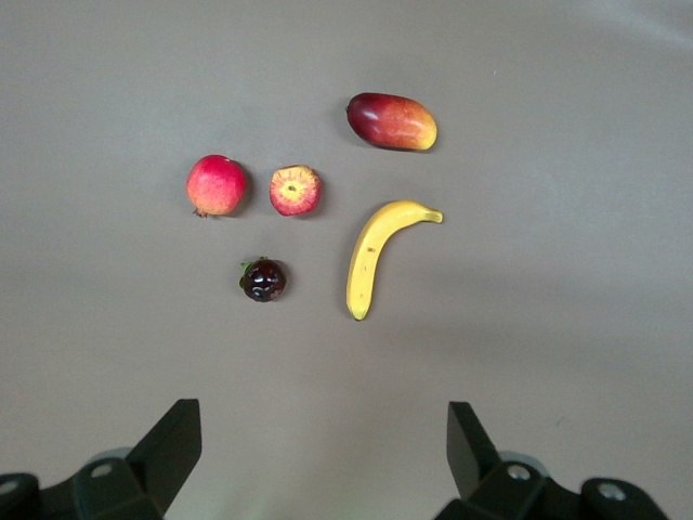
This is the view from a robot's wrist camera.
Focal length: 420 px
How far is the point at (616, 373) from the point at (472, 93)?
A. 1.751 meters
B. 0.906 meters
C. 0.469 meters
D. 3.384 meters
C
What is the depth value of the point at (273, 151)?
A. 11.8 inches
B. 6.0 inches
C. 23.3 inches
C
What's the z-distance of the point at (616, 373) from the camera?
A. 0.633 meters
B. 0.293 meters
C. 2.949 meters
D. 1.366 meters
A
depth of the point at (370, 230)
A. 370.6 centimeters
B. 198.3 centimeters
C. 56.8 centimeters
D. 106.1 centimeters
C
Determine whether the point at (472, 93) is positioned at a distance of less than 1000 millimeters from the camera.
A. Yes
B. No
A
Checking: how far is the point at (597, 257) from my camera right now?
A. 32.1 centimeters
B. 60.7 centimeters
B
